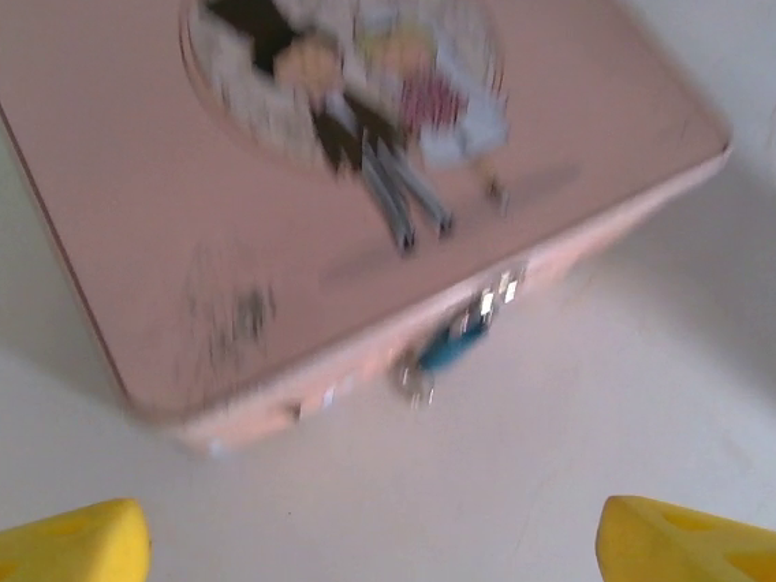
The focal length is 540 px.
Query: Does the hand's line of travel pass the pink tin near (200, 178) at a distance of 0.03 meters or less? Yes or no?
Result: no
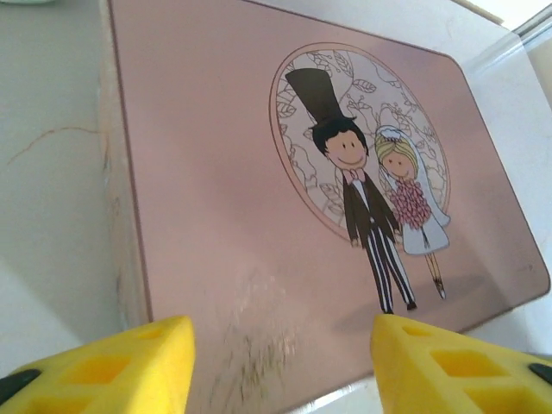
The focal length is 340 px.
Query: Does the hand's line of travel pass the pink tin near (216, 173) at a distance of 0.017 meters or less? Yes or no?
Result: no
